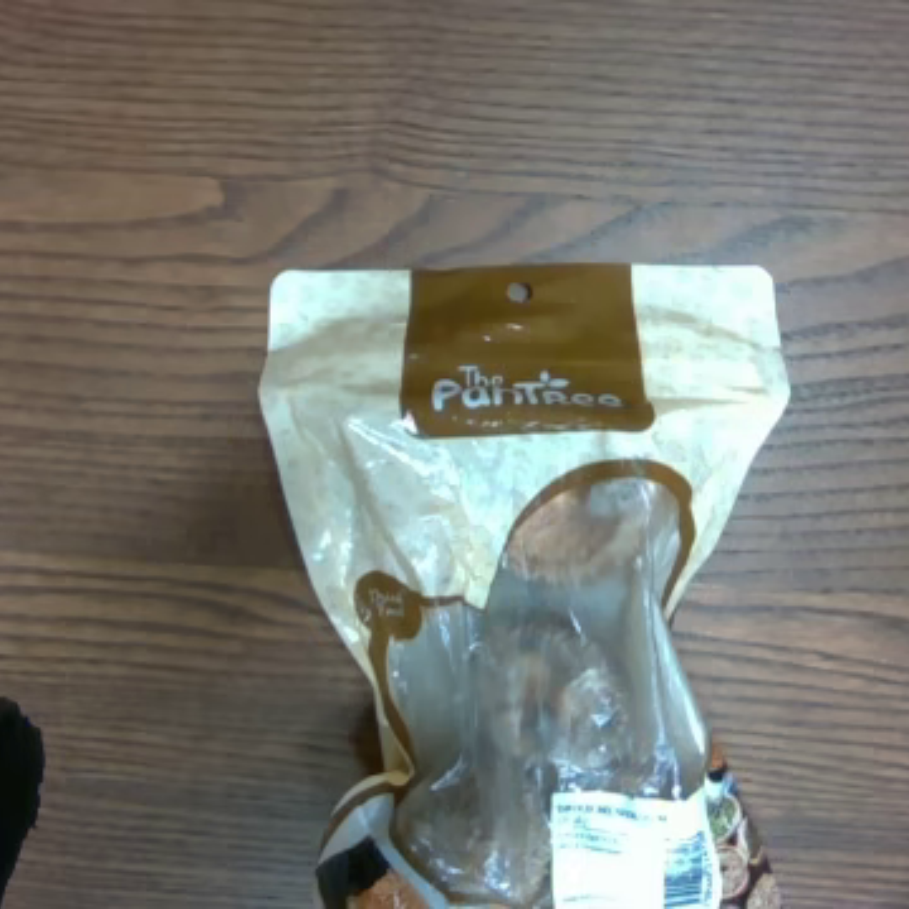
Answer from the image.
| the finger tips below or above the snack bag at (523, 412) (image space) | below |
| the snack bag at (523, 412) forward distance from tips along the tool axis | 13.9 centimeters |
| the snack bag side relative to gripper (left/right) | right |
